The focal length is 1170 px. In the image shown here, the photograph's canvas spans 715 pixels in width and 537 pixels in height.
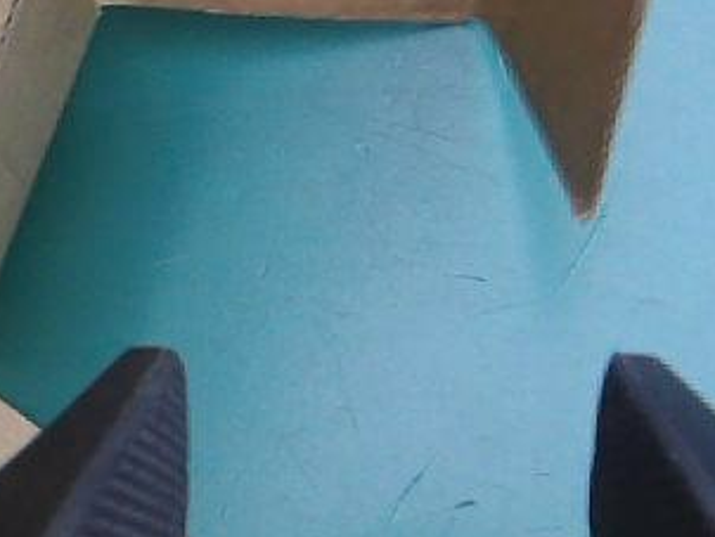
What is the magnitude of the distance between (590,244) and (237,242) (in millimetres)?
91

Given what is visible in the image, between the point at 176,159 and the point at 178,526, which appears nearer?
the point at 178,526

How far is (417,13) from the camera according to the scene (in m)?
0.323

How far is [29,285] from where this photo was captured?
303mm

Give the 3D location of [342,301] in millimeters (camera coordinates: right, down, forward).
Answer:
(-4, 8, 299)

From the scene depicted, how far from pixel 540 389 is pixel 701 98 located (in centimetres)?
9.3

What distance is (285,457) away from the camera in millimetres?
287

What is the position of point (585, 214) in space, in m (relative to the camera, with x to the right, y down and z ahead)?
(0.058, -0.014, 0.298)

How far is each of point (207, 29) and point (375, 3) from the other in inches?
1.90

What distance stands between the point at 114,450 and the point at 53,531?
0.039ft

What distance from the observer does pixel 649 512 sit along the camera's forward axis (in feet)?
0.339

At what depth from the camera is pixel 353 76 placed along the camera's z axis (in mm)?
319

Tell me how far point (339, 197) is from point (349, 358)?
1.69 inches

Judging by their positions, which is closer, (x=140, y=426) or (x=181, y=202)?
(x=140, y=426)

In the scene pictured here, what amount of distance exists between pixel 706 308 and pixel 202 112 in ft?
0.466

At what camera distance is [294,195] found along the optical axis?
309 mm

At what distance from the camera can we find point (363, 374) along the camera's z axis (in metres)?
0.293

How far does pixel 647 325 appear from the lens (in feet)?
0.973

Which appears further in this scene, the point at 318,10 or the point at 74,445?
the point at 318,10

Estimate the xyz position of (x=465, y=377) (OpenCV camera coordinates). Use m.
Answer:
(0.027, 0.026, 0.293)

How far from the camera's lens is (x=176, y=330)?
298 millimetres
